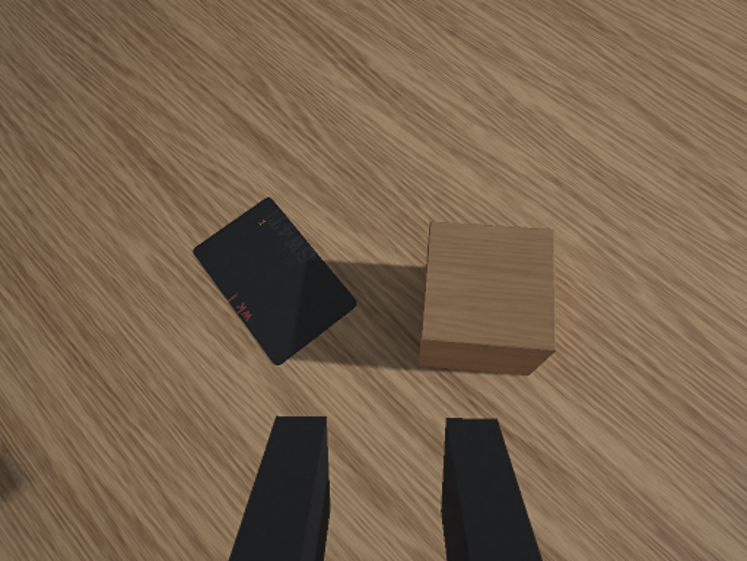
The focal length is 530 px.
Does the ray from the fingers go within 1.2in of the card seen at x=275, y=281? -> no
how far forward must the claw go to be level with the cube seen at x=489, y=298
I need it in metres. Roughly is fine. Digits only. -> 0.12
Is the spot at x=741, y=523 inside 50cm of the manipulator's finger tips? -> yes
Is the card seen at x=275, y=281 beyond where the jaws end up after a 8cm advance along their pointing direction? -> yes
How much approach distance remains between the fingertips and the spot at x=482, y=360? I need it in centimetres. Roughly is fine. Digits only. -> 13
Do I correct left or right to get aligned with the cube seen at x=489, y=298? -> right
